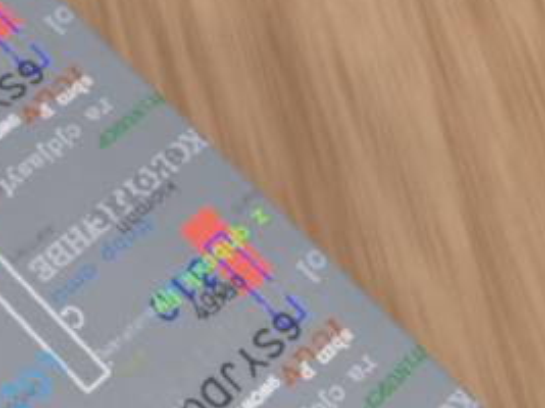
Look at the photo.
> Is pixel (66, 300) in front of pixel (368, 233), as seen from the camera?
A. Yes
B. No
A
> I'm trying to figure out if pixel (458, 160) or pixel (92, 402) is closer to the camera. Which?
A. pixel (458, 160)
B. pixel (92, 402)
B
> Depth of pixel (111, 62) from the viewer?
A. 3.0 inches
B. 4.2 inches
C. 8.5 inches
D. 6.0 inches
C
